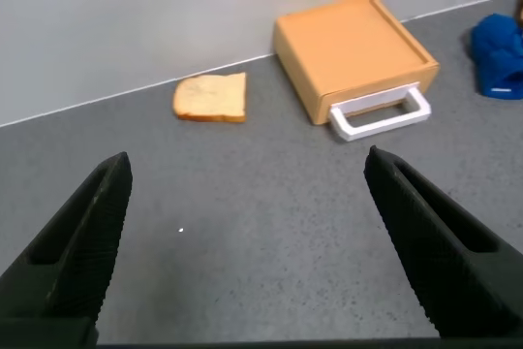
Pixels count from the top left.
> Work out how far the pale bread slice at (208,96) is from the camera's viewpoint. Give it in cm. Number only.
57.5
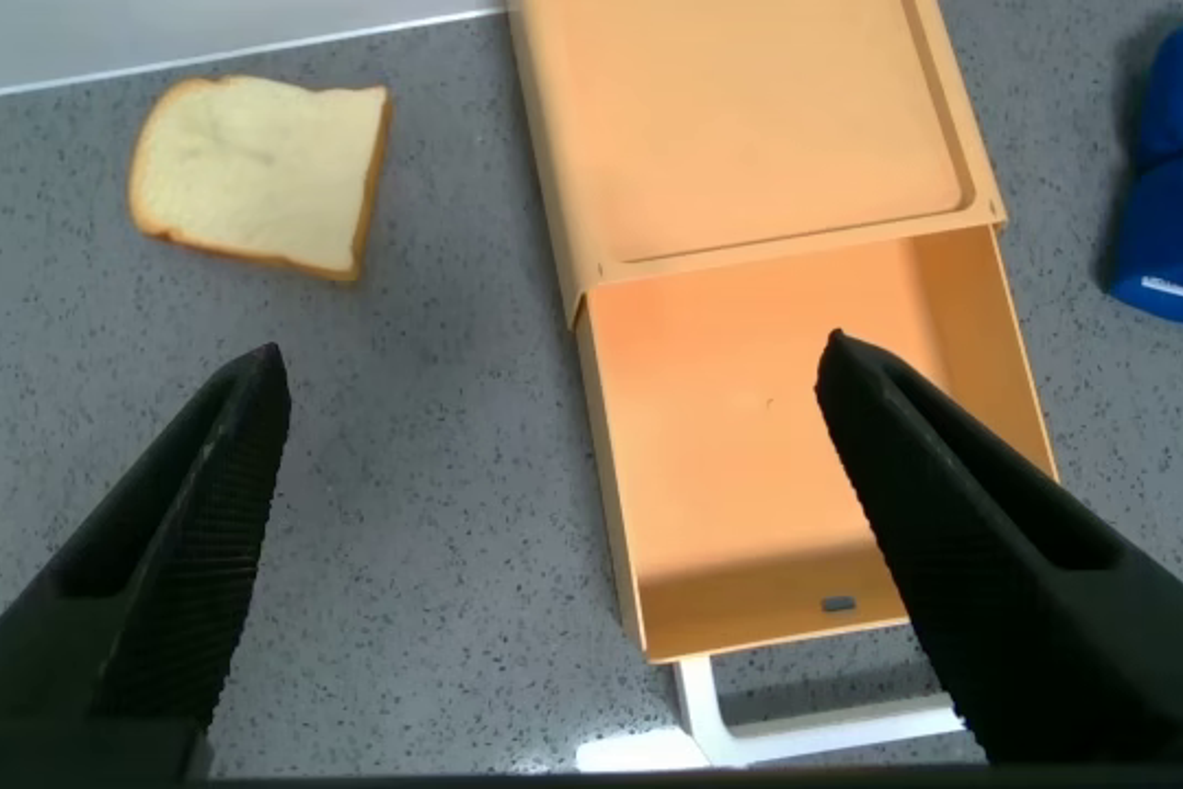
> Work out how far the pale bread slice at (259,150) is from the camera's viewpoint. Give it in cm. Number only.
39.0
